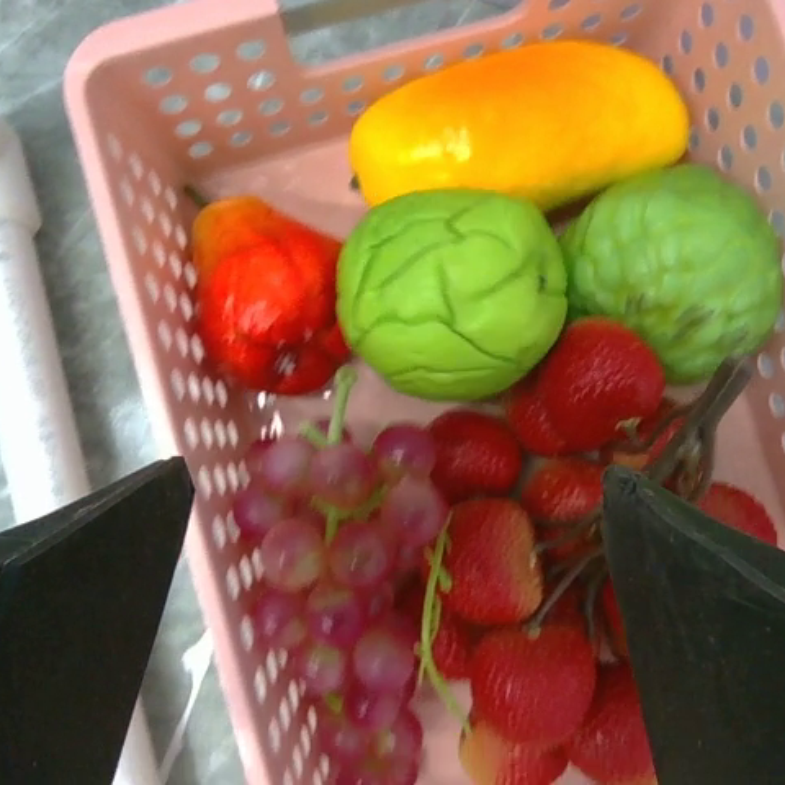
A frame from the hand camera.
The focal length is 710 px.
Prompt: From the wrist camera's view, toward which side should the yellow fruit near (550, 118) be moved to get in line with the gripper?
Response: Left

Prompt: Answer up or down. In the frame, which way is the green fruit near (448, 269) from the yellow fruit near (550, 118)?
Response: Down

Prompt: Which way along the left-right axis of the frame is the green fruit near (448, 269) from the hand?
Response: Right

